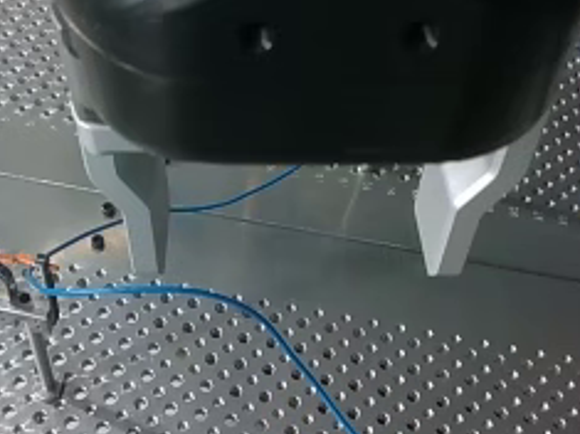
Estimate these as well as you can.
How far from the camera would you say point 161,279 is? Reply in plain English.

Along the camera's viewing axis, point 161,279 is 53.5 cm out.

Estimate the distance between the camera and the slim metal post at 43,348. Reply in plain English.

The z-distance from the camera to the slim metal post at 43,348 is 43.1 cm.

I want to know how far point 546,235 is from the camera. Reply in plain English.

From where the picture was taken, point 546,235 is about 61.4 cm away.

Report the point-to-point distance between the slim metal post at 43,348 and point 72,196. Reply in plain English.

The vector from the slim metal post at 43,348 to point 72,196 has a length of 16.6 cm.

What is the depth value of point 359,272? Reply in plain English.

The distance from the camera to point 359,272 is 56.7 cm.

How much is the distance from point 529,316 to point 161,279? Reply in plain English.

Point 529,316 and point 161,279 sit about 27.2 cm from each other.

How far from the camera would you say point 529,316 is? Reply in plain English.

The image puts point 529,316 at a depth of 56.7 cm.

So how far away from us is point 233,228 in this picture? Reply in plain English.

Point 233,228 sits 57.3 cm from the camera.

